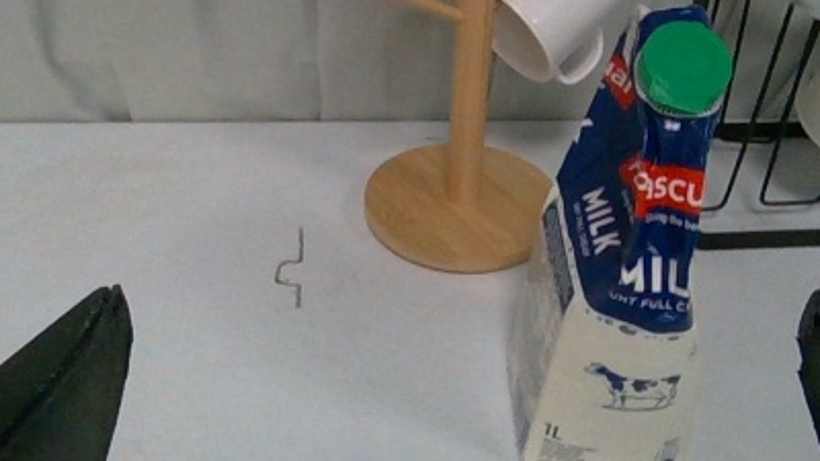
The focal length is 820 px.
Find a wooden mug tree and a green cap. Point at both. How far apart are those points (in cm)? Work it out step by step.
Wooden mug tree: pixel (454, 207), depth: about 51.2 cm
Green cap: pixel (683, 70), depth: about 27.0 cm
Gap across the image: about 8.8 cm
Depth gap = 51.2 - 27.0 = 24.2 cm
Total distance = sqrt(gap across the image^2 + depth gap^2) = sqrt(8.8^2 + 24.2^2) = 25.8 cm
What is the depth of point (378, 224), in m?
0.500
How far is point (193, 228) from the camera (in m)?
0.516
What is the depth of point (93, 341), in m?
0.088
